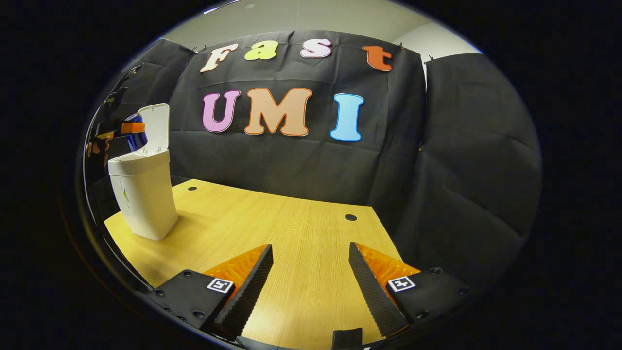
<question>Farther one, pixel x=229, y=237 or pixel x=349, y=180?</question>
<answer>pixel x=349, y=180</answer>
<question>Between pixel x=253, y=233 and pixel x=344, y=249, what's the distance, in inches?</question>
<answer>12.3</answer>
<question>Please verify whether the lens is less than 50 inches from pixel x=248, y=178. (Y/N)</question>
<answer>Y</answer>
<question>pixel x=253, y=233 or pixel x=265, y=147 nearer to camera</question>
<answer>pixel x=253, y=233</answer>
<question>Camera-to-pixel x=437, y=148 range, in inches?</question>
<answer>23.4</answer>
